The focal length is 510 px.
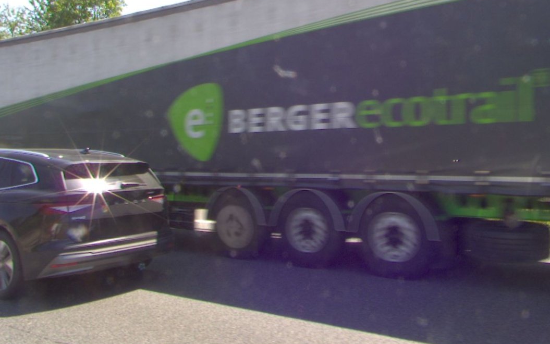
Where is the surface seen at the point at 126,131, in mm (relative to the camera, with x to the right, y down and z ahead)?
(-2536, -692, 9238)

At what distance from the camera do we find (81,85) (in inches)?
396

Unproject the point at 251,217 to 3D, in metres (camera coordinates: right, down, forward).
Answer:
(-0.33, 0.65, 7.75)

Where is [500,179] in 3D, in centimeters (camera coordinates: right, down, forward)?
(247, 8, 537)

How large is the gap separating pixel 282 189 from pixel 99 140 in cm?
402

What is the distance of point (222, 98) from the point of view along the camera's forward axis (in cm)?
787

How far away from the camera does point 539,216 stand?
18.7 feet

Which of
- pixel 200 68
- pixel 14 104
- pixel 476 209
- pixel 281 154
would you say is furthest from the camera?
pixel 14 104

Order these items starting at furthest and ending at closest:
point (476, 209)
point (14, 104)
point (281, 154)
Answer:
point (14, 104) > point (281, 154) > point (476, 209)

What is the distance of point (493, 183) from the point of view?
538 cm

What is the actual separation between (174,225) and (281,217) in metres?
1.51

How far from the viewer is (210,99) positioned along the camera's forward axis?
26.3ft

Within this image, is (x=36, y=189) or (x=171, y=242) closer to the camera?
(x=36, y=189)

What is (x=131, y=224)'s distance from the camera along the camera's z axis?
6.03 m

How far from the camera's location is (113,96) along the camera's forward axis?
31.1ft

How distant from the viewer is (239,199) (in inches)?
307

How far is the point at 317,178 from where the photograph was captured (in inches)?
265

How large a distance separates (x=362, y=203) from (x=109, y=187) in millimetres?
3058

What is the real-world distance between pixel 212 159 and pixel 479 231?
13.5 feet

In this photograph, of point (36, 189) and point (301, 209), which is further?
point (301, 209)

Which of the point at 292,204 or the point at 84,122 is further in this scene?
the point at 84,122

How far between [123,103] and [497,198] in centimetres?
654

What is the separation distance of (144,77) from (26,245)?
403cm
